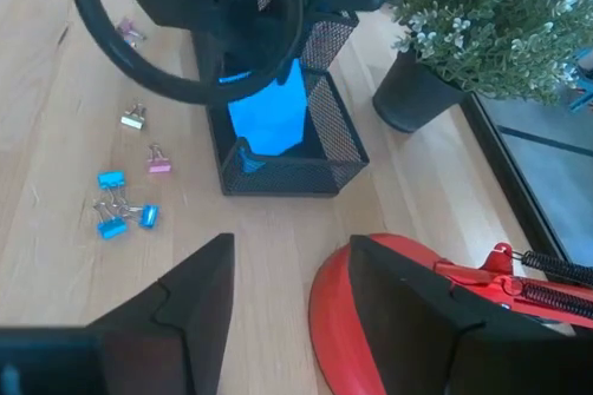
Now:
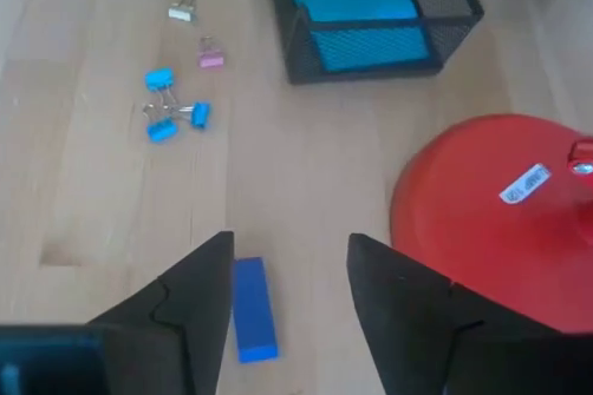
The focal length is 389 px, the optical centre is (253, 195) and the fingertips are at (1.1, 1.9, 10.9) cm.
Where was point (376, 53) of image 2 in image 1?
[292, 179]
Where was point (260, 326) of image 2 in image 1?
out of view
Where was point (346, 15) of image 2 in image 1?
[273, 151]
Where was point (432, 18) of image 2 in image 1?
[334, 161]
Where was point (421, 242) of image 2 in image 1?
[333, 332]
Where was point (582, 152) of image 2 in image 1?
[439, 269]
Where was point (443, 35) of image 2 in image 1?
[340, 173]
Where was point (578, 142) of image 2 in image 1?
[437, 262]
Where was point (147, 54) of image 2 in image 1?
[99, 155]
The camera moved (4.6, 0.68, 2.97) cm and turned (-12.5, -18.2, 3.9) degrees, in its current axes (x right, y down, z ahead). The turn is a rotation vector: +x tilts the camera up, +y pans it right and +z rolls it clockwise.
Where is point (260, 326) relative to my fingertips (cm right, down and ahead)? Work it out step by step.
Match in image 1: out of view, so can't triangulate
Estimated depth ≈ 18.9 cm
Right of the camera = (x − centre x) × depth / focal length = (260 − 253) × 18.9 / 389 = 0.3 cm
Down from the camera = (y − centre y) × depth / focal length = (326 − 195) × 18.9 / 389 = 6.4 cm
From the fingertips = (right, down, depth) − fingertips = (0.3, 6.4, 18.9) − (1.1, 1.9, 10.9) = (-0.8, 4.5, 8.0) cm
Would closing now pinch that exact spot? no
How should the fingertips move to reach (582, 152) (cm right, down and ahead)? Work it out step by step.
Match in image 1: (439, 269)
Lens distortion: small
Without the rotation = (439, 269) rotated by (12.5, 18.2, -3.9) degrees = (623, 169)
Disparity in x = 623 − 582 = 41 px
Pixels from centre = 623 − 253 = 370 px
Depth = (focal length × move right − pixels from centre × move ahead) / disparity = (389 × 4.6 − 370 × 2.97) / 41 = (1789.4 − 1098.9) / 41 = 690.5 / 41 = 16.8 cm
Right of the camera ≈ 14.5 cm
Down from the camera ≈ -1.9 cm
From the fingertips = (right, down, depth) − fingertips = (14.5, -1.9, 16.8) − (1.1, 1.9, 10.9) = (13.4, -3.8, 5.9) cm
Would closing now pinch that exact spot? no
